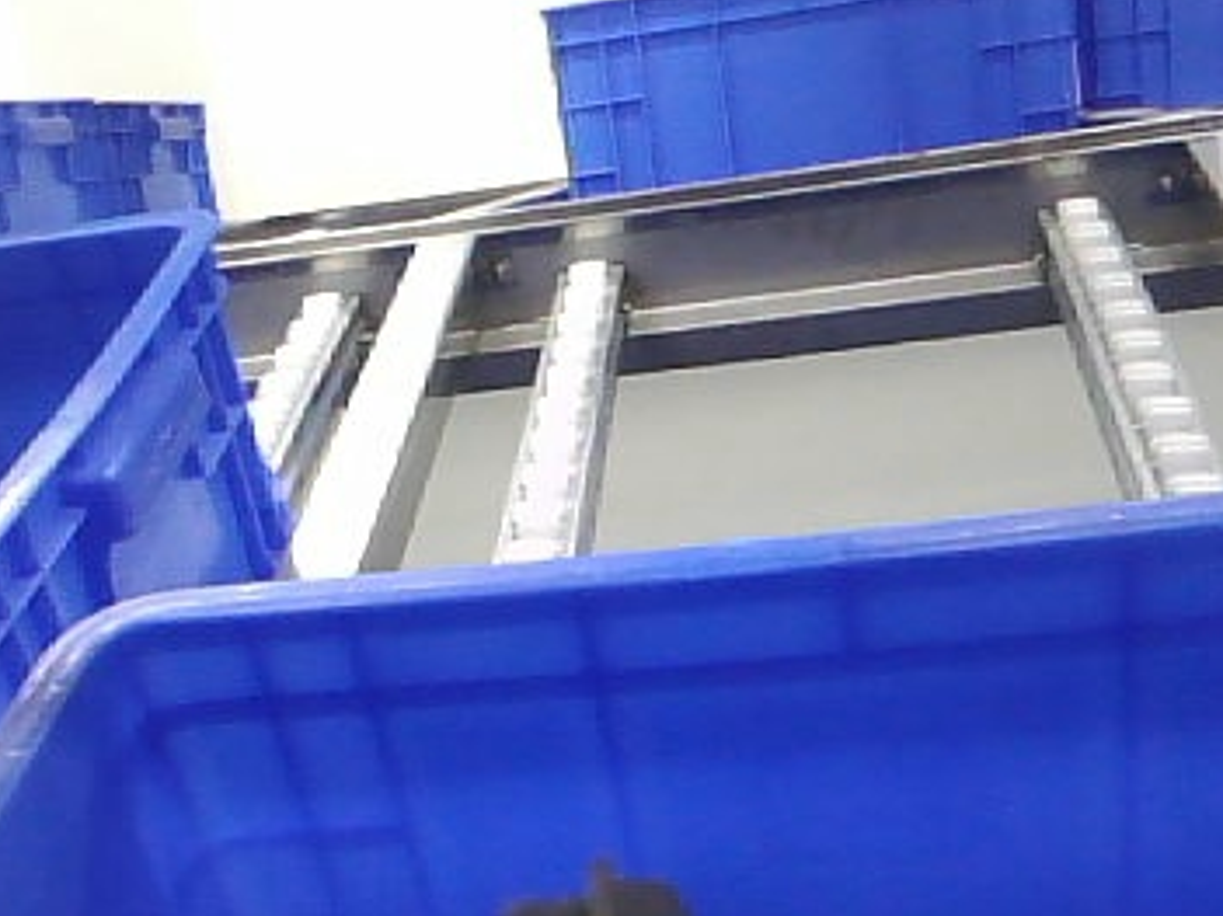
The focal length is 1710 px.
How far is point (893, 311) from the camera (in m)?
1.08
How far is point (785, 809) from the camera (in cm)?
48.5
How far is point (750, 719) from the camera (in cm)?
46.9
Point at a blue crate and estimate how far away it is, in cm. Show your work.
Location: (921, 50)
Edge pixels: (564, 105), (1070, 28)
Span in pixels = √((1070 − 564)² + (105 − 28)²) = 512 px
Real span ≈ 41.8 cm
Distance from the camera = focal length × real span / span in pixels = 1710 × 41.8 / 512 = 139.6 cm
